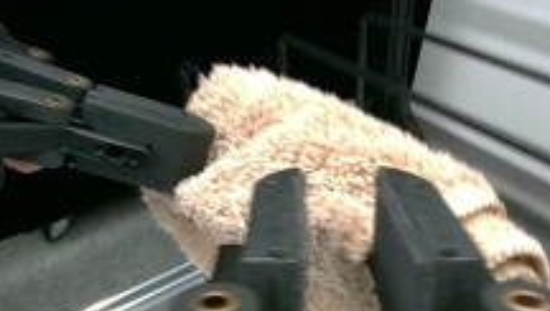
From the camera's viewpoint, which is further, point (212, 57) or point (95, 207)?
point (95, 207)

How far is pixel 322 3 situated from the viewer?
4.792 feet

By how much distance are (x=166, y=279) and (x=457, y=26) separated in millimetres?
1072

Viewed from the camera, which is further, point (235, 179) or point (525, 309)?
point (235, 179)

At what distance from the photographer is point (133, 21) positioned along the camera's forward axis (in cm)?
123.2

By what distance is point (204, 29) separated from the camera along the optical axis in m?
1.331

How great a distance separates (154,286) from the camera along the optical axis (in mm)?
1388

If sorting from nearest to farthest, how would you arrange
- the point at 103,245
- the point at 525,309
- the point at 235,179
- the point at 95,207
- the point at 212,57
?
1. the point at 525,309
2. the point at 235,179
3. the point at 212,57
4. the point at 103,245
5. the point at 95,207

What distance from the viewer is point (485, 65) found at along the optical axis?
155.7cm

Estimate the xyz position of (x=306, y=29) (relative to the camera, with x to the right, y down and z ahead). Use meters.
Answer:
(0.086, -0.333, 1.481)

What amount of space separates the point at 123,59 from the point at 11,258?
0.656m

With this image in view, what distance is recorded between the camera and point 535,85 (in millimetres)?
1441

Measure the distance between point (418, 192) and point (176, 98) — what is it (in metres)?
1.305

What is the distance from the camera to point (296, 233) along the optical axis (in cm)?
8.5

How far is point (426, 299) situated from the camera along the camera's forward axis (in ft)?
0.252

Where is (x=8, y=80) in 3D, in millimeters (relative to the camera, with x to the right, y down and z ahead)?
(-88, -25, 187)

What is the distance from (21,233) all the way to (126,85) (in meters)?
0.498
